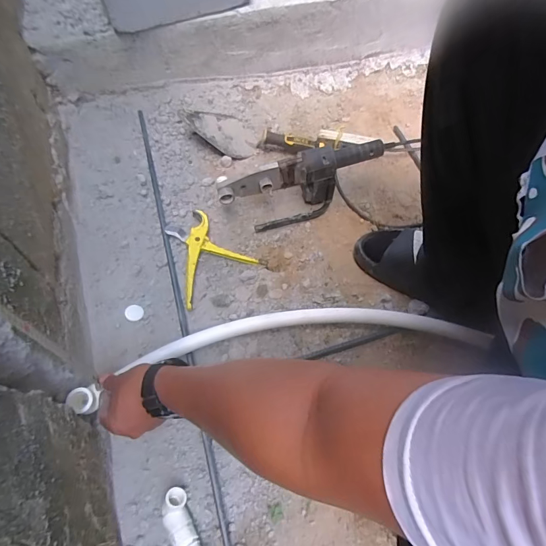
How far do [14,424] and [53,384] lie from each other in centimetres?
14.1

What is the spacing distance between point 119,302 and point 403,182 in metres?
0.64

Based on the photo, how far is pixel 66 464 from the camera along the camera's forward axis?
1.355ft

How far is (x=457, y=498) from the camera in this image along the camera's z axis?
14.8cm

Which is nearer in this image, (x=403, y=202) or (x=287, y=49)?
(x=403, y=202)

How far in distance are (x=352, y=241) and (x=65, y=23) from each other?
729 mm

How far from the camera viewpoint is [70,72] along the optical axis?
79.4 centimetres

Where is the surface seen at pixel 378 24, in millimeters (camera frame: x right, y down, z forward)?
(257, -609, 904)

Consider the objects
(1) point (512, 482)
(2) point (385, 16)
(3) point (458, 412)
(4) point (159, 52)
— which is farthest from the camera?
(2) point (385, 16)

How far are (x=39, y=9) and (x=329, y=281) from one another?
830mm

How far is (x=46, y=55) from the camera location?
756 millimetres

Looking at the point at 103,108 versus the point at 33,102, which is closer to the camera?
the point at 33,102

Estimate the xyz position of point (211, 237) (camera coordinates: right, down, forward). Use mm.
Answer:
(-121, -71, 727)

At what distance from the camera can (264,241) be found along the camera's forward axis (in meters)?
0.74

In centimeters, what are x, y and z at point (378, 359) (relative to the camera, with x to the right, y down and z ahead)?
(17.9, 14.7, 63.0)

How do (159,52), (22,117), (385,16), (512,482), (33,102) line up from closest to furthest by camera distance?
1. (512,482)
2. (22,117)
3. (33,102)
4. (159,52)
5. (385,16)

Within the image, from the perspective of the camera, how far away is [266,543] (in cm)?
50.3

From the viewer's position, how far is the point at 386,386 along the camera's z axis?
215 mm

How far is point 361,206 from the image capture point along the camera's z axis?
784 mm

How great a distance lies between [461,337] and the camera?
23.80 inches

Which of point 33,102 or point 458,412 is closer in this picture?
point 458,412

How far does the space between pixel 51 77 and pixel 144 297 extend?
0.54m

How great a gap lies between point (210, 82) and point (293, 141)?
0.870 ft
